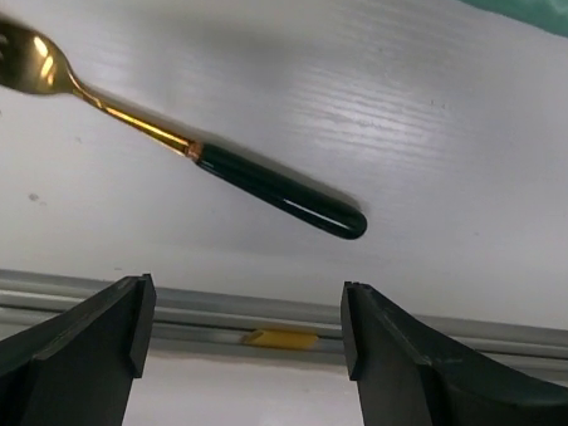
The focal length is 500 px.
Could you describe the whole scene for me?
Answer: A gold-coloured fork with a dark green handle lies on a pale surface, with its head partly cut off at the left edge. Two black gripper fingers reach in from the bottom, near a grey metallic strip with a small yellow piece on it. A bit of something green shows in the top right corner.
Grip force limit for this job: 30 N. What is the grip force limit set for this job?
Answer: The grip force limit is 30 N.
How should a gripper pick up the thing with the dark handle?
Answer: Close the jaws gently across the middle of the handle and lift it straight up, without scraping the surface.
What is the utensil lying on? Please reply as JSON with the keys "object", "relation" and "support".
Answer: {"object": "fork", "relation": "on", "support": "white surface"}
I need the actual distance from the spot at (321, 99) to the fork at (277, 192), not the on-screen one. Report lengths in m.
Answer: 0.041m.
